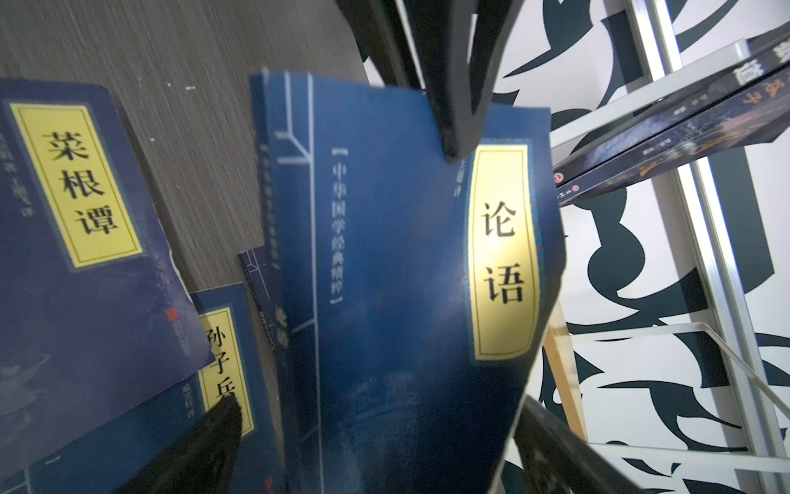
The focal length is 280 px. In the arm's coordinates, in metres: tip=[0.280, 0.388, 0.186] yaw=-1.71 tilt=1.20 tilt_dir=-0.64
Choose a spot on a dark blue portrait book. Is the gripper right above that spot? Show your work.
Dark blue portrait book: pixel (94, 465)
Spot straight below the gripper: (183, 409)
Gap right in the image ≈ -0.036 m
Gap up in the image ≈ -0.025 m
Image right, in the arm's axes = (cos(yaw), sin(yaw)) = (cos(-1.71), sin(-1.71)) = (-0.139, -0.990)
Image up, in the arm's axes = (-sin(yaw), cos(yaw)) = (0.990, -0.139)
Move = gap right × image right + gap up × image up = -0.036 × (-0.139, -0.990) + (-0.025) × (0.990, -0.139) = (-0.020, 0.039) m
Goal = tip + move = (0.280, 0.388) + (-0.020, 0.039) = (0.260, 0.427) m
Distance to move = √((-0.020)² + 0.039²) = 0.044 m
Lined up (within 0.02 m)? 0.044 ≥ 0.02, so no
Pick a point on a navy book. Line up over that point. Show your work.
Navy book: pixel (103, 335)
Spot straight below the gripper: (183, 409)
Gap right in the image ≈ -0.056 m
Gap up in the image ≈ 0.035 m
Image right, in the arm's axes = (cos(yaw), sin(yaw)) = (cos(-1.71), sin(-1.71)) = (-0.139, -0.990)
Image up, in the arm's axes = (-sin(yaw), cos(yaw)) = (0.990, -0.139)
Move = gap right × image right + gap up × image up = -0.056 × (-0.139, -0.990) + 0.035 × (0.990, -0.139) = (0.042, 0.051) m
Goal = tip + move = (0.280, 0.388) + (0.042, 0.051) = (0.322, 0.439) m
Distance to move = √(0.042² + 0.051²) = 0.066 m
Lined up before moving (within 0.02 m)? 0.066 ≥ 0.02, so no
